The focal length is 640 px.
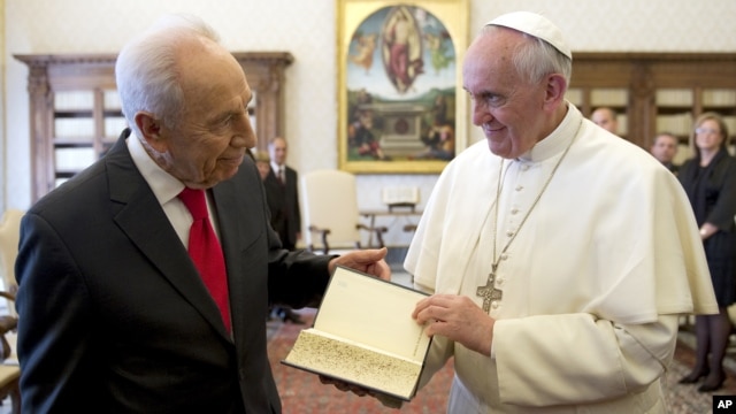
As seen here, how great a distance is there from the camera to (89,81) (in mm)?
8820

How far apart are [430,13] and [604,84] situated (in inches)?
102

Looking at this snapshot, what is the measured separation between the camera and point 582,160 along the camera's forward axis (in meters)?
1.74

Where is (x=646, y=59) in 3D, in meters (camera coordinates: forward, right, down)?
(8.81, 3.82, -2.02)

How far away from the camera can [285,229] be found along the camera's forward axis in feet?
22.6

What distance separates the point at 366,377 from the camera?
1.48 metres

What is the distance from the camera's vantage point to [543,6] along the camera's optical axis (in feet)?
29.9

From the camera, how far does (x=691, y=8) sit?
29.9 ft

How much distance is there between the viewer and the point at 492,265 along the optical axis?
69.9 inches

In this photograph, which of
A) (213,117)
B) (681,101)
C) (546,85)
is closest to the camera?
(213,117)

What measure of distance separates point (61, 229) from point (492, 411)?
3.82 feet

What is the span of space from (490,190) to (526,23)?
499mm

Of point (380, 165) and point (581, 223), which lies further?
point (380, 165)

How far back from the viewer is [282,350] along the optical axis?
557 centimetres

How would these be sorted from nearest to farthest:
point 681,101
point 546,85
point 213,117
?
point 213,117, point 546,85, point 681,101

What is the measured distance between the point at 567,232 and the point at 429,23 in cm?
790

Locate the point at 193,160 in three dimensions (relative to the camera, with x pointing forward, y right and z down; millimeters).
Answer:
(1398, -379, -101)

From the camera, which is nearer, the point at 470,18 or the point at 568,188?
the point at 568,188

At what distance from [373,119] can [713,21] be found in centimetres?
501

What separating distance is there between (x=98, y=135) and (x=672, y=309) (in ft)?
28.4

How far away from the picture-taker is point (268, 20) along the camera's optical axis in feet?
30.0

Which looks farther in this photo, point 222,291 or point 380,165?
point 380,165

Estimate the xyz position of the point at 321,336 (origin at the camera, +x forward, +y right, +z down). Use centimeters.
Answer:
(154, -11, 31)
